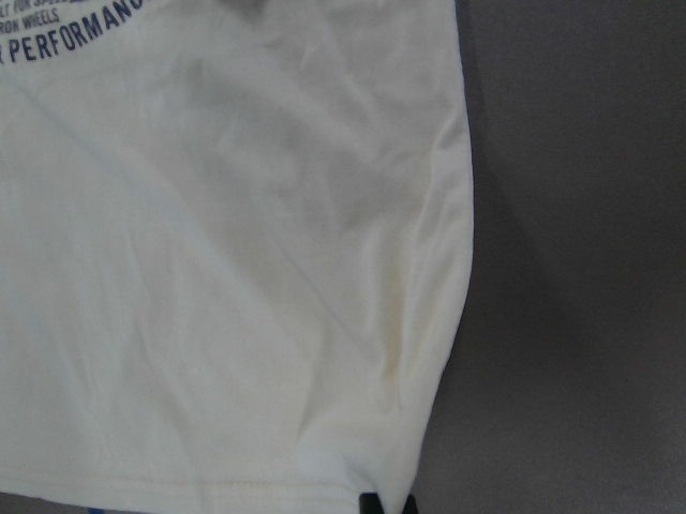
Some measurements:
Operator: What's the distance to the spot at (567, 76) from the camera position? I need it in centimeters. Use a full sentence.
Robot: The distance from the camera to the spot at (567, 76) is 17.9 centimeters.
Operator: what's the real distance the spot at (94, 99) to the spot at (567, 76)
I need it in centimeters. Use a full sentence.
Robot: A straight line from the spot at (94, 99) to the spot at (567, 76) would be 19.9 centimeters long.
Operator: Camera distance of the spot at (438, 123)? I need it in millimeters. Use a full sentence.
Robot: In this image, the depth of the spot at (438, 123) is roughly 189 millimeters.
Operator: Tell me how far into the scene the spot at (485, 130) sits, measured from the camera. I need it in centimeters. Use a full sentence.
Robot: Along the camera's viewing axis, the spot at (485, 130) is 18.8 centimeters out.
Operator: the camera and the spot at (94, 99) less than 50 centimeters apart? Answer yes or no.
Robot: Yes
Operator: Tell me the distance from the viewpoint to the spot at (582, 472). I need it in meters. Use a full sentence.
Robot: The spot at (582, 472) sits 0.194 meters from the camera.
